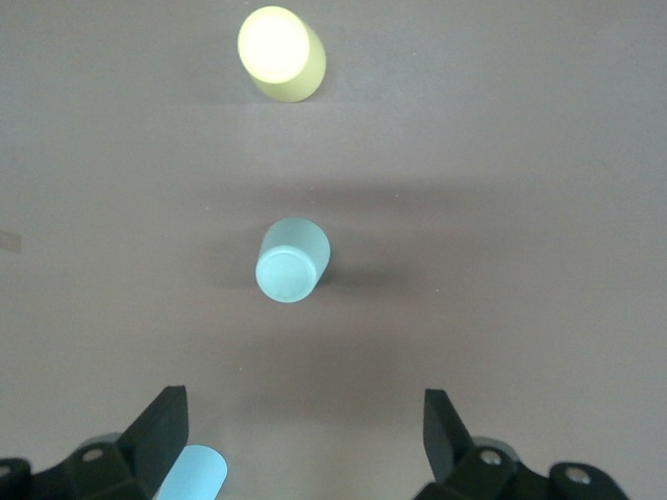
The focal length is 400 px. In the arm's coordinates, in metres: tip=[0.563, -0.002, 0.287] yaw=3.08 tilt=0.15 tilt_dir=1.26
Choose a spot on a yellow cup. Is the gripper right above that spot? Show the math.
Yellow cup: pixel (281, 52)
Where the gripper would land: (332, 238)
Offset right in the image ≈ -0.036 m
Offset up in the image ≈ 0.171 m
Image right, in the arm's axes = (cos(yaw), sin(yaw)) = (cos(3.08), sin(3.08)) = (-0.998, 0.062)
Image up, in the arm's axes = (-sin(yaw), cos(yaw)) = (-0.062, -0.998)
Move = offset right × image right + offset up × image up = -0.036 × (-0.998, 0.062) + 0.171 × (-0.062, -0.998) = (0.025, -0.173) m
New position = tip + move = (0.563, -0.002) + (0.025, -0.173) = (0.588, -0.175) m
Length of the move = √(0.025² + (-0.173)²) = 0.175 m
Lined up (within 0.02 m)? 0.175 ≥ 0.02, so no
